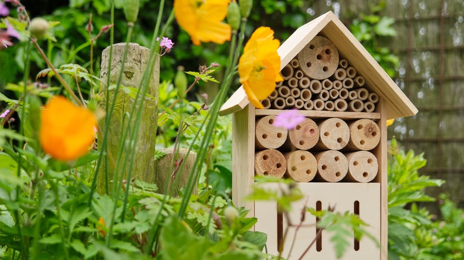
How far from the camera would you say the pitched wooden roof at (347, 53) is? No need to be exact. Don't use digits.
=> Eight hundred sixty-three millimetres.
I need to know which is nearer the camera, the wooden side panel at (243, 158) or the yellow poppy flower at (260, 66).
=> The yellow poppy flower.
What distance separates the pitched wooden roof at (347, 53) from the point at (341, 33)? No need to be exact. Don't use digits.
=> Thirty-four millimetres.
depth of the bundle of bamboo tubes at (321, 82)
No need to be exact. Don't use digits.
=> Eight hundred sixty-seven millimetres.
